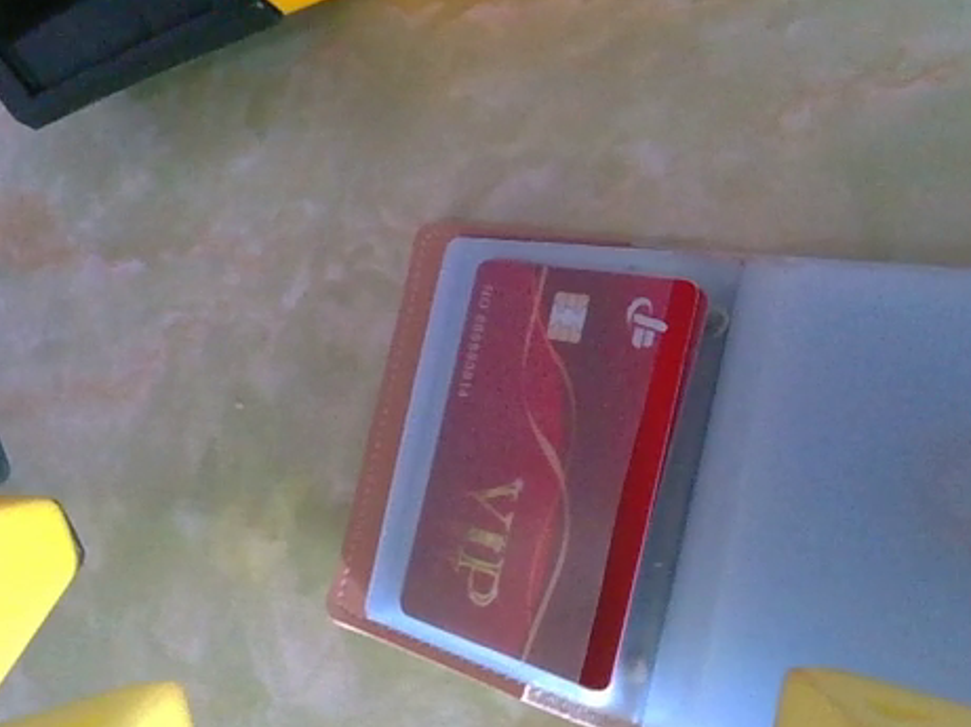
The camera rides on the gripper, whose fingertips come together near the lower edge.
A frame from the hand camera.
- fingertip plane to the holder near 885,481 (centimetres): 5.2
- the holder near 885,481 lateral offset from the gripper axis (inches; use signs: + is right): 2.7
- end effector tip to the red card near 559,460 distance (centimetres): 8.9
